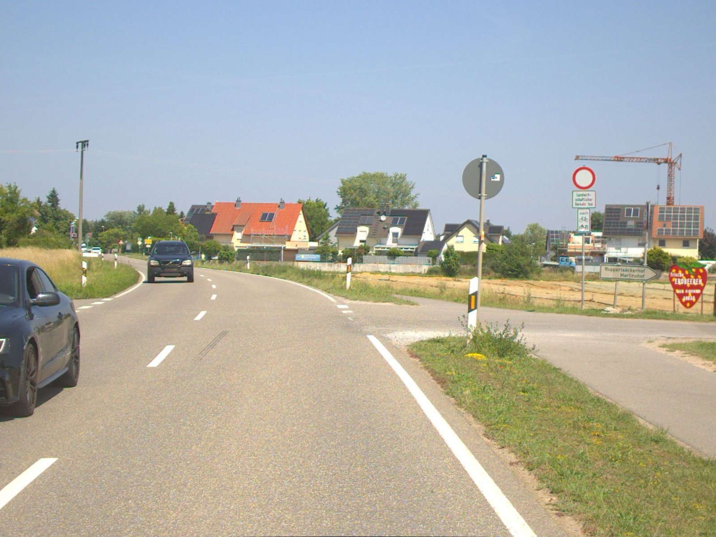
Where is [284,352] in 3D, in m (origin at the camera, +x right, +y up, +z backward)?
(-1.00, -1.15, -21.05)

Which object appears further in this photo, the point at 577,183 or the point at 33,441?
the point at 577,183

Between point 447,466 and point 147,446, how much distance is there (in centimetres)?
233

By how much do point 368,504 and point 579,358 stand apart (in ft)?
47.2

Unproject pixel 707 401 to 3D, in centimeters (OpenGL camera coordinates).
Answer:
(401, -152, -1764)

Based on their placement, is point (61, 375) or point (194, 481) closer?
point (194, 481)

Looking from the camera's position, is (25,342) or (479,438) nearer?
(479,438)

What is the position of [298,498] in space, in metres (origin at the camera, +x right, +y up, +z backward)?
(-0.36, -1.37, -9.18)

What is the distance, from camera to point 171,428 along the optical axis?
12.7m

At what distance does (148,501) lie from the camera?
906 cm

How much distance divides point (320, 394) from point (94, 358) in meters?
2.73

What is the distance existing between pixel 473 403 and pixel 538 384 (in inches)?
118

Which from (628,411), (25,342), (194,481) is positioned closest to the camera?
(194,481)

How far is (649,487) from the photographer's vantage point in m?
10.0

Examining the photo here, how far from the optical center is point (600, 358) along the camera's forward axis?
23.0 m

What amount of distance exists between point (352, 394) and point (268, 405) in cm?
138

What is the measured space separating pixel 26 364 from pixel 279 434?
2.84 metres

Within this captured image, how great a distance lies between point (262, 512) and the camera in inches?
340

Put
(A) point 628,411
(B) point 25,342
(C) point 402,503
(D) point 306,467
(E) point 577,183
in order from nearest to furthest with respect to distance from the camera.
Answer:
(C) point 402,503
(D) point 306,467
(B) point 25,342
(A) point 628,411
(E) point 577,183

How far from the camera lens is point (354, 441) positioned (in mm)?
11821

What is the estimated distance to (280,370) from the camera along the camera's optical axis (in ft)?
59.6

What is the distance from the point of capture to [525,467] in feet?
34.4

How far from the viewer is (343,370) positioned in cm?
1824
